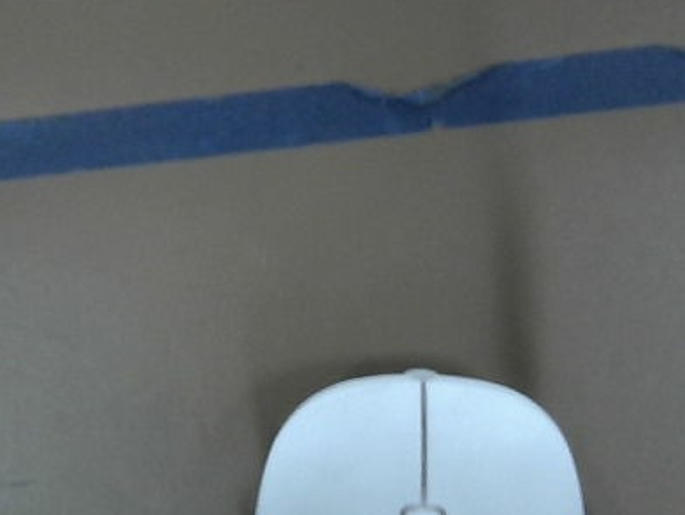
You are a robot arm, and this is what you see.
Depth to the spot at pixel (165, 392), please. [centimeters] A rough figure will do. approximately 15 centimeters
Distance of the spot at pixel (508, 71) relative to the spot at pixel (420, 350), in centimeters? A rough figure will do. approximately 5 centimeters
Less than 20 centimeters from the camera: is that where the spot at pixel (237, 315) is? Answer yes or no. yes
